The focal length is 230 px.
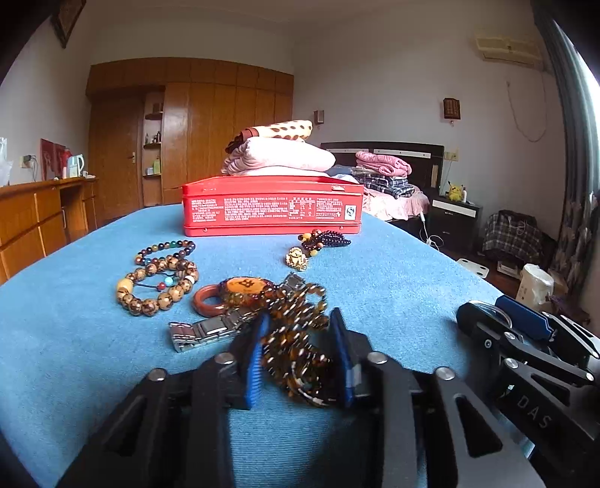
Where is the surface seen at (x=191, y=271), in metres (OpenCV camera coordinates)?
(-0.084, 0.012, 0.164)

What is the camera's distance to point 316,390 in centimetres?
8.1

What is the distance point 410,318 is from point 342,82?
374.7 centimetres

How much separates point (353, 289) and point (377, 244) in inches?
4.89

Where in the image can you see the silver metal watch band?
(202, 332)

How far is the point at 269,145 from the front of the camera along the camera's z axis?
1193mm

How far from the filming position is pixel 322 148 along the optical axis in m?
3.349

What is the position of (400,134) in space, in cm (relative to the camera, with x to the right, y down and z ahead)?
(121.6, -147.3, 232.8)

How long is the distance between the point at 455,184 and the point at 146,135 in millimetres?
4222

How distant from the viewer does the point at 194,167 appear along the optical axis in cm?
307.4

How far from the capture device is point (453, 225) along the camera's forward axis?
1.770m

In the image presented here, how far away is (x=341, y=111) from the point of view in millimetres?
2901

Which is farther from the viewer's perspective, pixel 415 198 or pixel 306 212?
pixel 415 198

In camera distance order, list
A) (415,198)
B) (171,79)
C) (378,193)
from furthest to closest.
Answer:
(171,79), (415,198), (378,193)

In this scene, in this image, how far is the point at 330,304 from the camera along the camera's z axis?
0.149 m

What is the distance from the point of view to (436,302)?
0.492 feet

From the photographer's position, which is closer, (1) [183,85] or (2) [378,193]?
(2) [378,193]

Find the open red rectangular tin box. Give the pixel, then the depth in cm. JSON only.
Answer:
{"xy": [271, 207], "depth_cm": 28.4}

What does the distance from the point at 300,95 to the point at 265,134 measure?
313.3cm

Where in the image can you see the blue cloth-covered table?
(75, 338)
